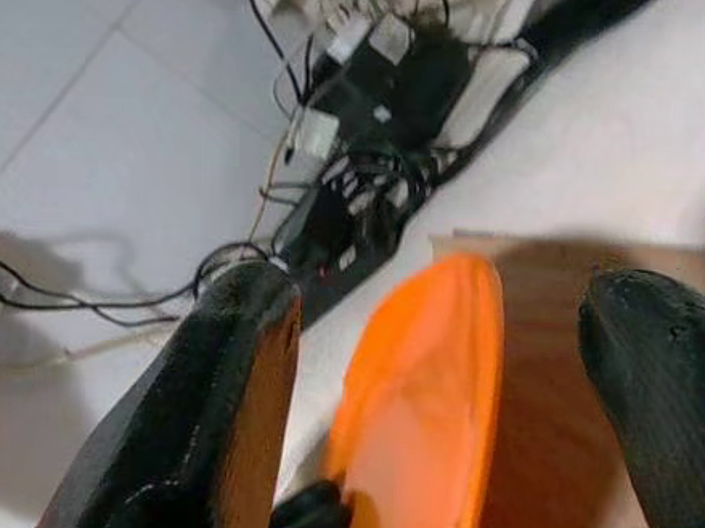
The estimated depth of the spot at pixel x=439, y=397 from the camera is 239 mm.
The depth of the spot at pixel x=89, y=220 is 771 mm.
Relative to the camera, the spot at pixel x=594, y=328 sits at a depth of 97 mm.
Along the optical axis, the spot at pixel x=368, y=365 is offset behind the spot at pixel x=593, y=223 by 52 mm.
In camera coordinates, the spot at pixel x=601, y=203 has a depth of 294 mm.
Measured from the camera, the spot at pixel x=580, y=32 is 419 mm away.
